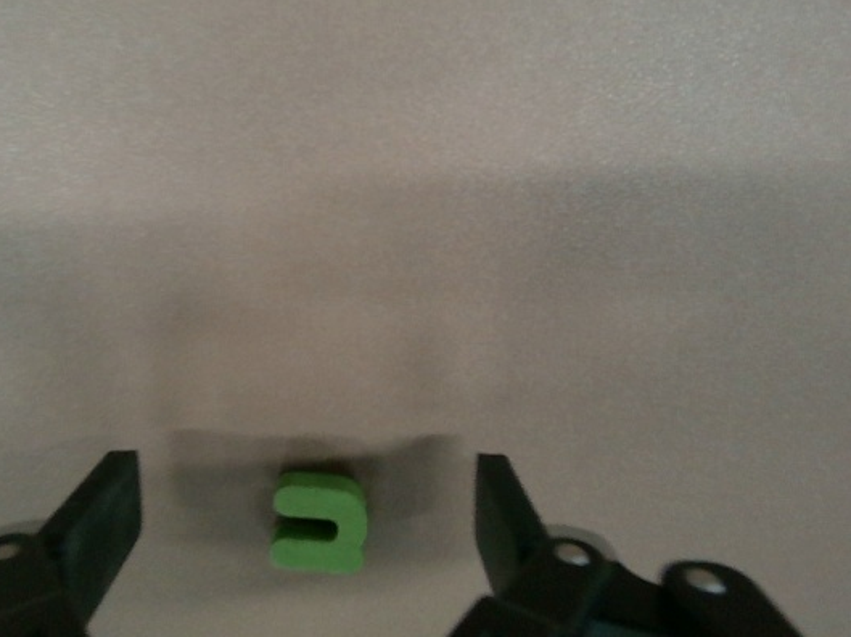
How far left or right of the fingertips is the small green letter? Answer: Estimate: 4 mm right.
